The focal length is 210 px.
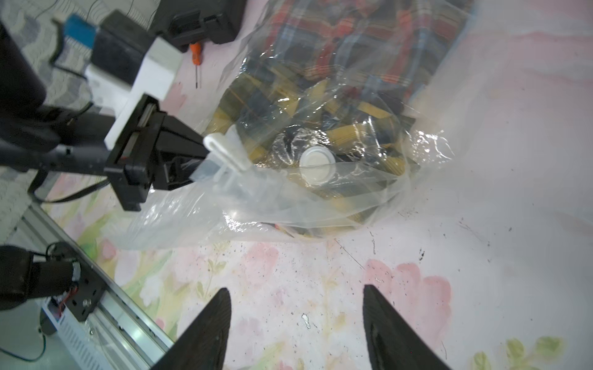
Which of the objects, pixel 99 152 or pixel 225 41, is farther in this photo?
pixel 225 41

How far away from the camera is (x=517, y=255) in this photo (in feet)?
0.80

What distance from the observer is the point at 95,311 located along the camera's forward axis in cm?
39.9

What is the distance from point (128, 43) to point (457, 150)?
0.38m

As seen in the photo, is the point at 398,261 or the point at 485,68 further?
the point at 485,68

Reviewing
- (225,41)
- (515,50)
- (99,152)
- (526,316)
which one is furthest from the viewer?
(225,41)

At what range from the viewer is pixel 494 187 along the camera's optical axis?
0.27m

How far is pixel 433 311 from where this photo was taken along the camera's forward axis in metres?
0.25

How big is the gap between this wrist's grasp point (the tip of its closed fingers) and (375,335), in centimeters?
3.5

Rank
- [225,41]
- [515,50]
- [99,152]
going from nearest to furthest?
[99,152], [515,50], [225,41]

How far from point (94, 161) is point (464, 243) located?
1.338 feet

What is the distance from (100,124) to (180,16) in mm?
462

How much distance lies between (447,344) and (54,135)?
0.43 m

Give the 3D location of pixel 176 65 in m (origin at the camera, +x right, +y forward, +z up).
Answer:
(-0.082, 0.145, 0.076)

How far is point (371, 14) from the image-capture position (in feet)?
1.10

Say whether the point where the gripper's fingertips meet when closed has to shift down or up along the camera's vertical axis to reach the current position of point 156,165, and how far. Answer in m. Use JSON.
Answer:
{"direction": "up", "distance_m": 0.065}

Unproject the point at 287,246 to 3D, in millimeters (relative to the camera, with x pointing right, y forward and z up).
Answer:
(-9, 326, -95)

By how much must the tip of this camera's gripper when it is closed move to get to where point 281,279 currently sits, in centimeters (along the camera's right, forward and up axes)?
(-1.9, 21.9, -8.8)

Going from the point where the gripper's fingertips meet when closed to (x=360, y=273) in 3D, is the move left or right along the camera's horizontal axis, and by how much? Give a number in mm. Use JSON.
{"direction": "right", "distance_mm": 92}

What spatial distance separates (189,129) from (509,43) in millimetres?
473

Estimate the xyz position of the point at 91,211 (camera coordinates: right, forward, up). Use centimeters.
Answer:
(-47.4, 48.7, -6.5)

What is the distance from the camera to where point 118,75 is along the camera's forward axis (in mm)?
141

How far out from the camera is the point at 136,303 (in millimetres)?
378

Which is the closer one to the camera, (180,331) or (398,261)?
(398,261)

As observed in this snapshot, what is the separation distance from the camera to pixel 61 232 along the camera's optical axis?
1.632ft

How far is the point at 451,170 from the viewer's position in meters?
0.29

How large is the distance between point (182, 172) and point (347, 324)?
0.884 ft
